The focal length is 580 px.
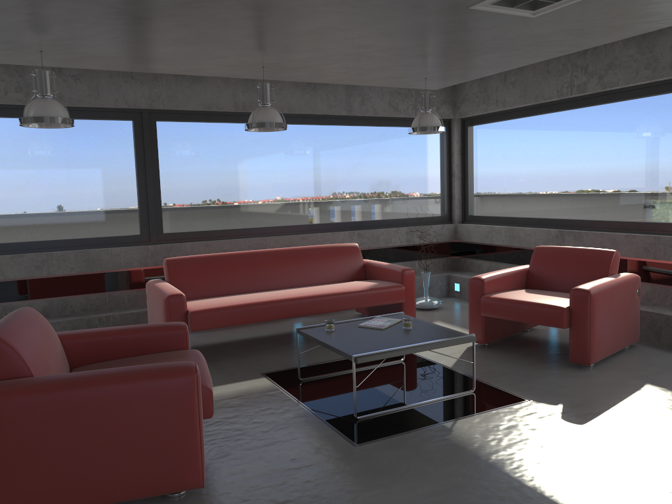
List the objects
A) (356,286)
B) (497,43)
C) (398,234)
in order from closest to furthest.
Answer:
(497,43) → (356,286) → (398,234)

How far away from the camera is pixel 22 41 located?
4148mm

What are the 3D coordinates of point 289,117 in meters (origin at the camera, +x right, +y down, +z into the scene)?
(-0.57, -1.66, 7.19)

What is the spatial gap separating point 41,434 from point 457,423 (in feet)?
7.85

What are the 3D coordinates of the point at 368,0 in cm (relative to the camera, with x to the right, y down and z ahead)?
(20, -151, 351)

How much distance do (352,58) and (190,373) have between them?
3.25 metres

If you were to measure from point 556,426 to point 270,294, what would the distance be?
2.96m

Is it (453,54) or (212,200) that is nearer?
(453,54)

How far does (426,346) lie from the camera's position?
13.2 ft

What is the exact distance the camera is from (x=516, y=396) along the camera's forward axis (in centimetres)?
418

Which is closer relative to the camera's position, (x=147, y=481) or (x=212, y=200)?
(x=147, y=481)

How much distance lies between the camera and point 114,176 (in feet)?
20.9

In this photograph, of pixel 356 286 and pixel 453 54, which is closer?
pixel 453 54

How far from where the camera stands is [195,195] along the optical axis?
6.79 meters

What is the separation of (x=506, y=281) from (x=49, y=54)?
441cm

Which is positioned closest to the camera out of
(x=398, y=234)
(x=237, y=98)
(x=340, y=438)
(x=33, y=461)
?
(x=33, y=461)

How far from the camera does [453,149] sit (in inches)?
327

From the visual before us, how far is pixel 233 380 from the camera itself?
4737 millimetres

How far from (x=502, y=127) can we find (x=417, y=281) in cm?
232

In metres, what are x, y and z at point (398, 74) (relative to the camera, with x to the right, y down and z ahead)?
(0.62, -1.78, 5.82)

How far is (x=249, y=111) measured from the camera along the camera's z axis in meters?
6.85

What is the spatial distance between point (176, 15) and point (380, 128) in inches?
177

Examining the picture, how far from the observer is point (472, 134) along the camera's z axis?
821 cm
